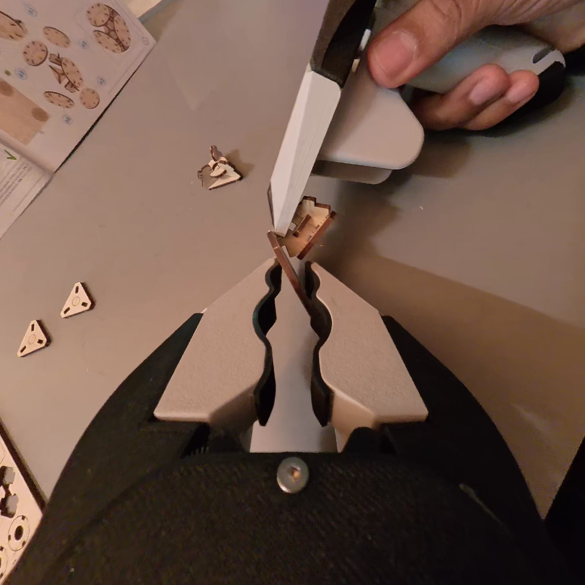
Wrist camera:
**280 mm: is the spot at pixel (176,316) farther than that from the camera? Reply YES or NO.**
NO.

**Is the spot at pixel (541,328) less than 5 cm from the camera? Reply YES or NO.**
NO.

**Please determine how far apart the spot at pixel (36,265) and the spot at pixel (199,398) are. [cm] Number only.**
28

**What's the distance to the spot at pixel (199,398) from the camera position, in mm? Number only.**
68

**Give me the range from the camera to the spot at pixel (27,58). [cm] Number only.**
24

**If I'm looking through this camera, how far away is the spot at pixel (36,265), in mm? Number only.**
247

